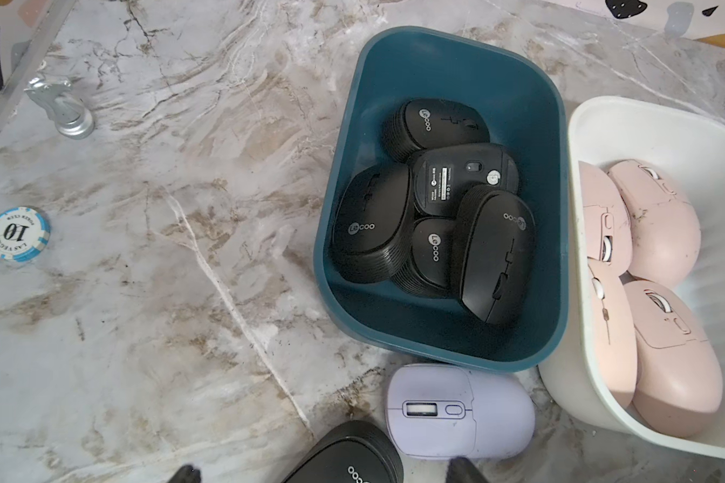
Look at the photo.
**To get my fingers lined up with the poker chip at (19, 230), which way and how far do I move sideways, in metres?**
0.223 metres to the left

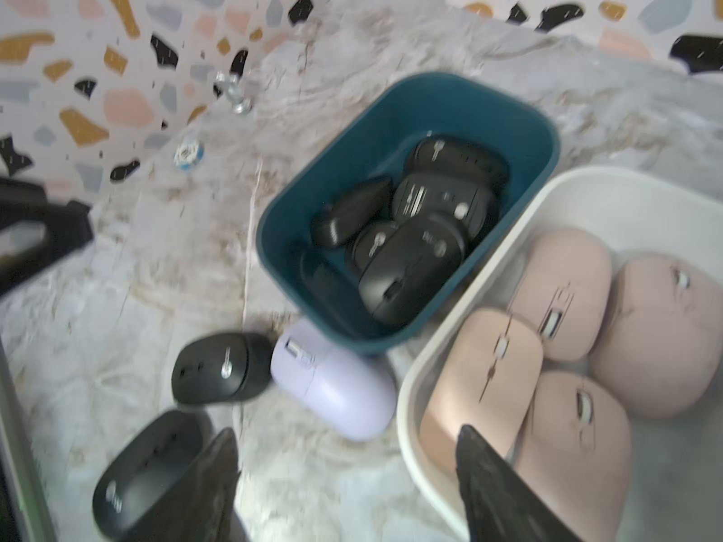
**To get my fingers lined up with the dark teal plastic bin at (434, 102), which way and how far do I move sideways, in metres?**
0.084 metres to the right

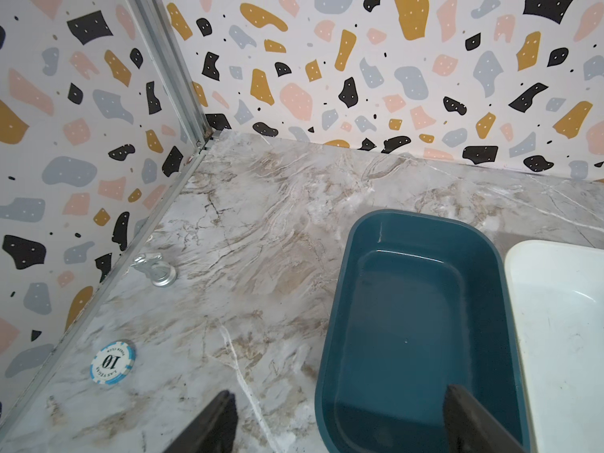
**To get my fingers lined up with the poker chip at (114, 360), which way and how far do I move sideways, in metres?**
0.232 metres to the left

